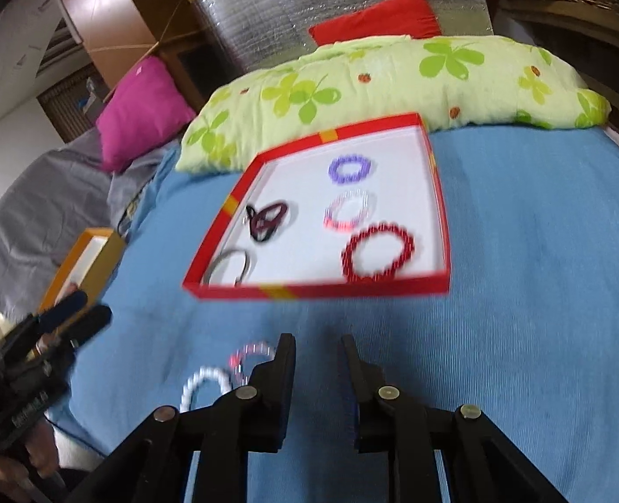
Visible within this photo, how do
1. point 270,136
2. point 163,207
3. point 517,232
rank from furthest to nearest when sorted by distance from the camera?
point 163,207
point 270,136
point 517,232

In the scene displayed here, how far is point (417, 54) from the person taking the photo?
0.969 feet

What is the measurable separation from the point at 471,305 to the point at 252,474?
0.203m

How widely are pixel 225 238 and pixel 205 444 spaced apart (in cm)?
31.1

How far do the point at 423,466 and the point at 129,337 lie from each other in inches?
15.52

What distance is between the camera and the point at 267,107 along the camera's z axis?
42.3 centimetres

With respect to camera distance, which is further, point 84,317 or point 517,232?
point 517,232

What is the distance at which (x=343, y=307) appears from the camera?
0.690 feet

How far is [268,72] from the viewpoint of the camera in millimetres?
504

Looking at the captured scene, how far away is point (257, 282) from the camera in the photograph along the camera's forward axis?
0.269 metres

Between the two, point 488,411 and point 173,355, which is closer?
point 488,411

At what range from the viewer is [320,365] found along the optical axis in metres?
0.186

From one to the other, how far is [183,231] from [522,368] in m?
0.486

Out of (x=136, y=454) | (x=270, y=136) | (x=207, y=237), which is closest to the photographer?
(x=136, y=454)

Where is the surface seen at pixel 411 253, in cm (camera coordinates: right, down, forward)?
(8.4, 0.1, 21.0)

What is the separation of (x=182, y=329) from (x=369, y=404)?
0.858 feet

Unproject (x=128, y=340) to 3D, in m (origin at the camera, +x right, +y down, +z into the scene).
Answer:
(-0.257, 0.121, 0.303)

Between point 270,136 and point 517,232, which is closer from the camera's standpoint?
point 517,232

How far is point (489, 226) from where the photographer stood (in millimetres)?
201

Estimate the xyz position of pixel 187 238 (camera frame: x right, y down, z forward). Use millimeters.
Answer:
(-197, -22, 407)

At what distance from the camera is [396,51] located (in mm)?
319

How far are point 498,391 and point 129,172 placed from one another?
36.80 inches

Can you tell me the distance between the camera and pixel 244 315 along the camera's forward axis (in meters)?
0.248
